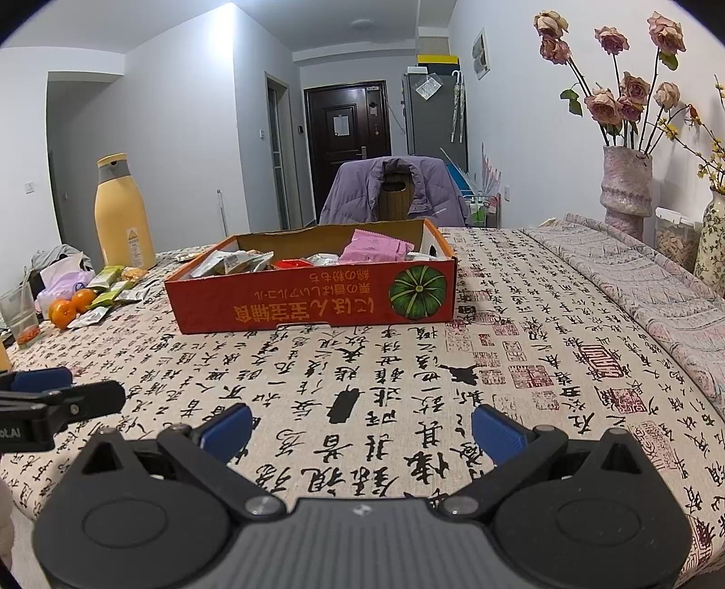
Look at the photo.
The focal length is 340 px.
The z-distance from the camera to point column 366, row 98 is 12.8 feet.
In this image, point column 374, row 189 is behind point column 169, row 364 by roughly 3.0 feet.
Seen from the camera, point column 651, row 351 lies at a depth of 0.8 feet.
The estimated depth of point column 524, row 138 from the camera is 4.4 feet.
As for point column 370, row 457 and point column 513, row 182, the farther away is point column 513, row 182.
Going straight from point column 169, row 364 to point column 374, row 189 covers 3.7 feet.
Point column 366, row 98 and point column 370, row 457 sit about 16.2 feet from each other.
